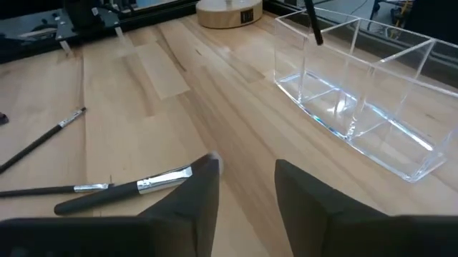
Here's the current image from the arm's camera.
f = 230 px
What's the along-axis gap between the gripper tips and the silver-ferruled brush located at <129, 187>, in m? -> The silver-ferruled brush located at <129, 187> is 0.066 meters ahead.
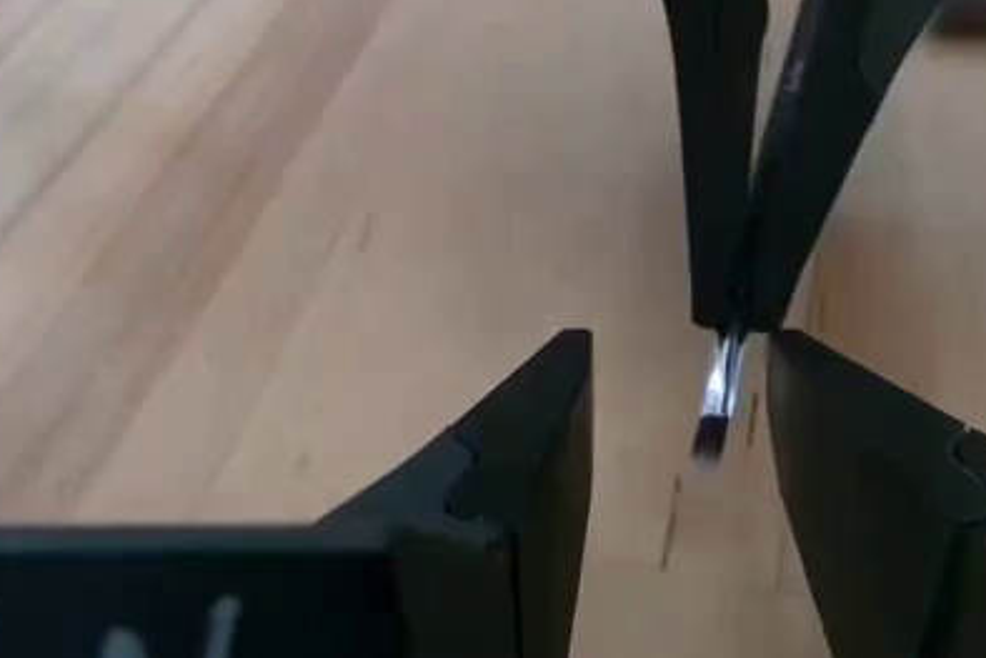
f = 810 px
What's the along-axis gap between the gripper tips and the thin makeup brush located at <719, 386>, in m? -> The thin makeup brush located at <719, 386> is 0.016 meters ahead.
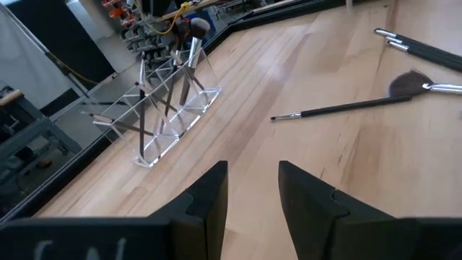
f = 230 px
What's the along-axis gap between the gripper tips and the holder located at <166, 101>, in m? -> The holder located at <166, 101> is 0.233 meters ahead.
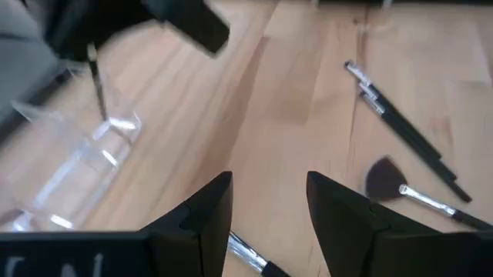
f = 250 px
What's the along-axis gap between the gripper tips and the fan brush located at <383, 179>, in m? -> The fan brush located at <383, 179> is 0.099 meters ahead.
